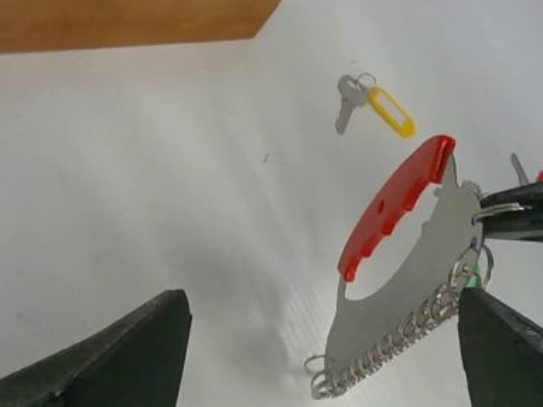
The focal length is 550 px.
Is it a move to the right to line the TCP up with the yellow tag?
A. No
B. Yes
B.
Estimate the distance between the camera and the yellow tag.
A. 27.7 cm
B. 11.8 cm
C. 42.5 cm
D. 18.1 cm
C.
